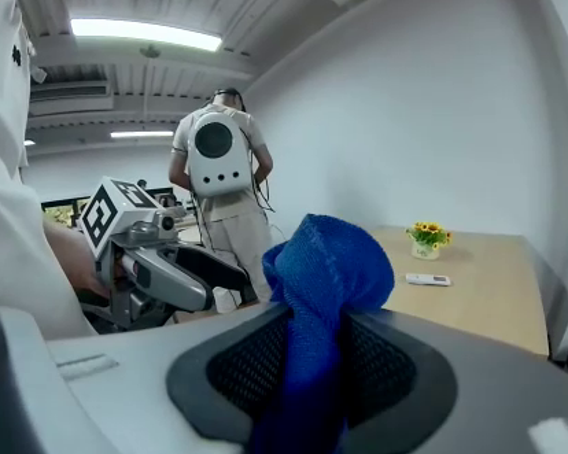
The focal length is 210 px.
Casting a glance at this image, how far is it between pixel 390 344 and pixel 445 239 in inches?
34.75

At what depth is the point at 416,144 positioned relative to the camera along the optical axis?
3.642ft

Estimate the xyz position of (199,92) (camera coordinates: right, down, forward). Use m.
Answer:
(-1.529, -2.244, 3.090)

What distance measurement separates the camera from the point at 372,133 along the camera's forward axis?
1353 mm

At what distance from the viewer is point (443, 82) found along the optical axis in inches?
33.79

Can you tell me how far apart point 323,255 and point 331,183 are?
5.774 ft

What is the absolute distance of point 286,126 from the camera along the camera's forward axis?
2110 millimetres

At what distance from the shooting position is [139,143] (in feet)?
10.830

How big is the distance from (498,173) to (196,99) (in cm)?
432.2

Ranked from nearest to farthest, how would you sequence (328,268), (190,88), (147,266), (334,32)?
(328,268), (147,266), (334,32), (190,88)

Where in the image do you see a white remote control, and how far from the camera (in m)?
(428, 281), 0.597 m

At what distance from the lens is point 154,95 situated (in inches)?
114.46

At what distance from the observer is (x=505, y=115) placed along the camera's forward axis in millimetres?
636

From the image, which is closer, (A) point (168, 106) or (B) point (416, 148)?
(B) point (416, 148)

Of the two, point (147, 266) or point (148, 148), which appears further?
point (148, 148)

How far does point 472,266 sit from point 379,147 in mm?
1049

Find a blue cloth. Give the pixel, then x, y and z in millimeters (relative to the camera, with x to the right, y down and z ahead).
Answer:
[318,340], at (15, 56, 94)

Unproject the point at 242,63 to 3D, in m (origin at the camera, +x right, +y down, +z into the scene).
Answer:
(-0.643, -2.154, 2.314)

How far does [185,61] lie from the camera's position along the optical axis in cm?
190.3
